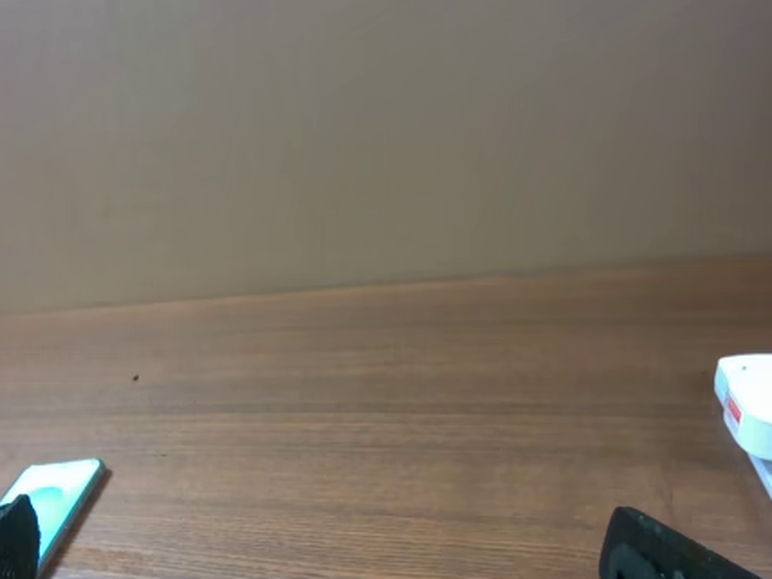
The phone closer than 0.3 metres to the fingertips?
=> no
